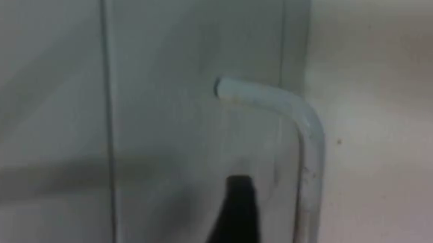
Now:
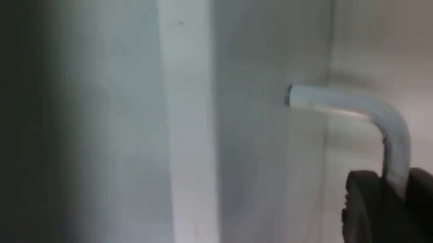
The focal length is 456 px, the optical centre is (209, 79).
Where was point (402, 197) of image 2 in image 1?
on the gripper
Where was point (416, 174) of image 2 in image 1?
on the gripper
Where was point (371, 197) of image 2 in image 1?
on the gripper
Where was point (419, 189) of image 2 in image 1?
on the gripper
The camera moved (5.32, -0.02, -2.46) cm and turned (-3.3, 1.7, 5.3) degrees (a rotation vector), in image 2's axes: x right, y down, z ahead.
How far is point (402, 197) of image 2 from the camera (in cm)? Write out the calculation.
In image 1: it moves with the camera, so can't triangulate
Estimated depth ≈ 10.7 cm
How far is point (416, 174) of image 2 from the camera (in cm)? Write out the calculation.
In image 1: it moves with the camera, so can't triangulate
Estimated depth ≈ 11.4 cm
